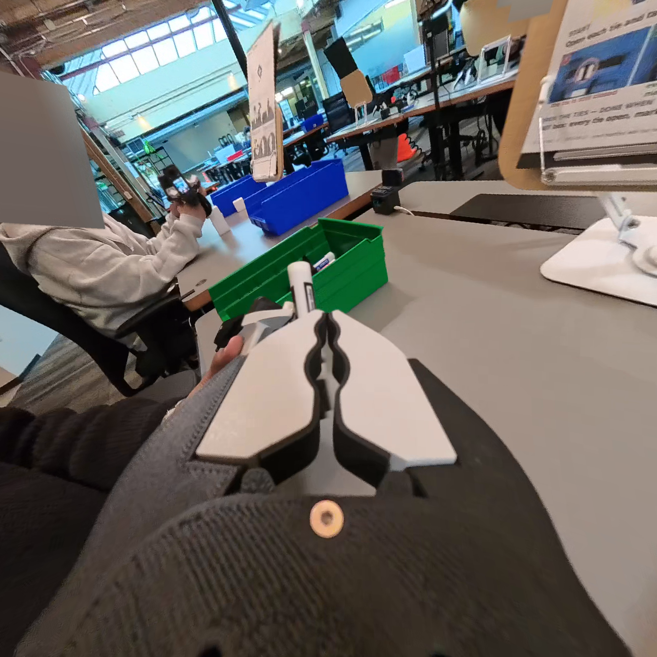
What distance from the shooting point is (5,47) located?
3649mm

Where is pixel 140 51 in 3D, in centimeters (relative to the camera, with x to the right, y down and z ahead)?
(-317.8, -467.9, 465.1)

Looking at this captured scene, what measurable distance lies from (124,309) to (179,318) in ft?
0.578

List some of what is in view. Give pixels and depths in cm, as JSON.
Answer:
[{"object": "marker", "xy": [300, 288], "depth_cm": 18.3}, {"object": "seated person", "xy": [89, 266], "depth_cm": 86.8}, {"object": "grey table", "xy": [498, 337], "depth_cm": 33.1}, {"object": "green bin", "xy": [355, 281], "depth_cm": 45.6}]

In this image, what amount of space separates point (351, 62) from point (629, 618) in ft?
9.845

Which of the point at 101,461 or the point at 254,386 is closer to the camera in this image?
the point at 254,386

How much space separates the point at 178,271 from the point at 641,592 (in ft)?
3.670

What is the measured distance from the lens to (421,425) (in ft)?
0.240

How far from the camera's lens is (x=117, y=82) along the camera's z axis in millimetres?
4751

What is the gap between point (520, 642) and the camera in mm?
38

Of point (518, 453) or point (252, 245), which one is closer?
point (518, 453)

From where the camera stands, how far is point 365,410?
7.7 centimetres

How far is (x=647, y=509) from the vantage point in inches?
7.41

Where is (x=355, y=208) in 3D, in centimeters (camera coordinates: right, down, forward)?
(7.9, -35.5, 81.6)

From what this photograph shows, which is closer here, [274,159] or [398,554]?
[398,554]

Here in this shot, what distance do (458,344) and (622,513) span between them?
0.634ft

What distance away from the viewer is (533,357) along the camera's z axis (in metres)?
0.297

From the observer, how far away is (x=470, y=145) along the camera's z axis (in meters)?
2.953
